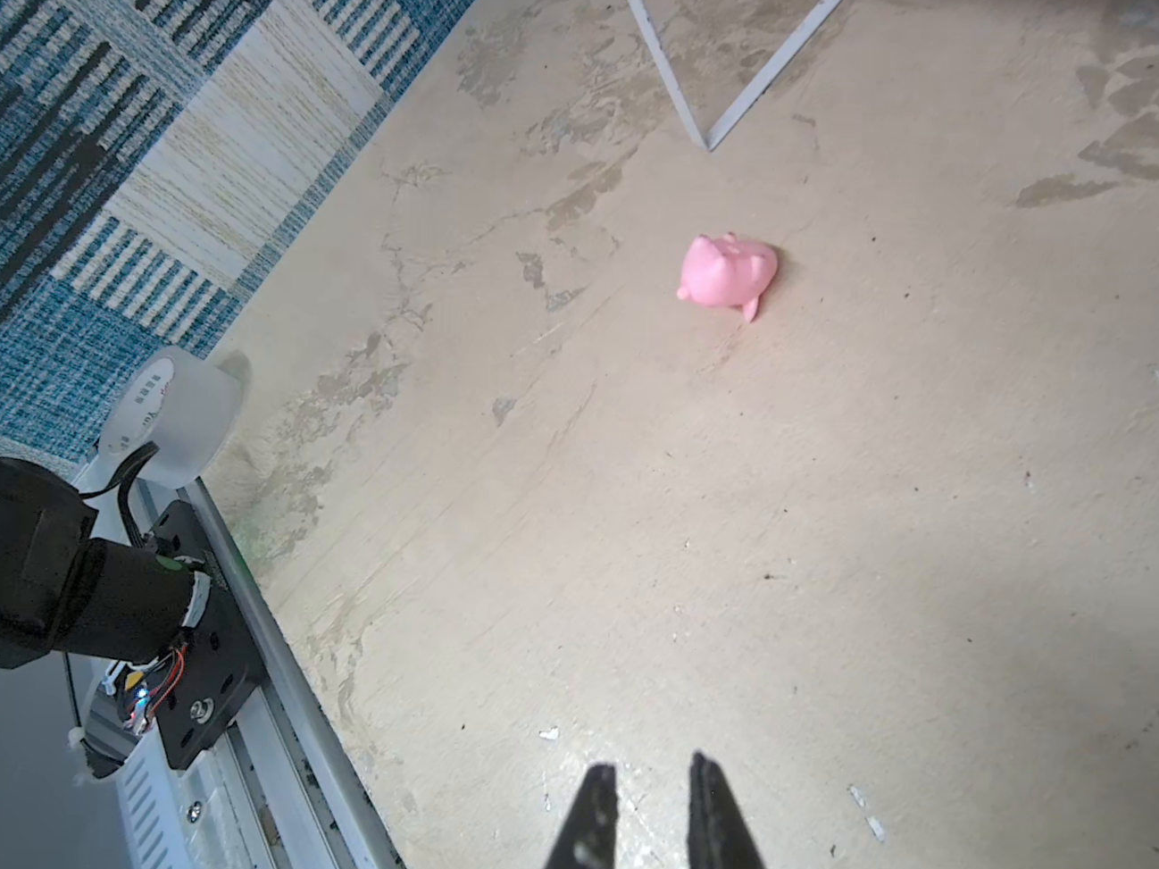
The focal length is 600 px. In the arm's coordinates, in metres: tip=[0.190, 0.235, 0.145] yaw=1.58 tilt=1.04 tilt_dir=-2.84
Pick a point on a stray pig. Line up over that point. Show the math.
Stray pig: at (727, 274)
Spot straight below the gripper: (825, 810)
Gap right in the picture ≈ -0.006 m
Gap up in the picture ≈ 0.192 m
Picture right, in the arm's axes = (cos(yaw), sin(yaw)) = (cos(1.58), sin(1.58)) = (-0.009, 1.000)
Picture up, in the arm's axes = (-sin(yaw), cos(yaw)) = (-1.000, -0.009)
Move = gap right * picture right + gap up * picture up = -0.006 * (-0.009, 1.000) + 0.192 * (-1.000, -0.009) = (-0.192, -0.008) m
Target = tip + move = (0.190, 0.235) + (-0.192, -0.008) = (-0.002, 0.227) m
Length of the move = sqrt((-0.192)^2 + (-0.008)^2) = 0.192 m
Lined up before moving (within 0.02 m)? 0.192 >= 0.02, so no
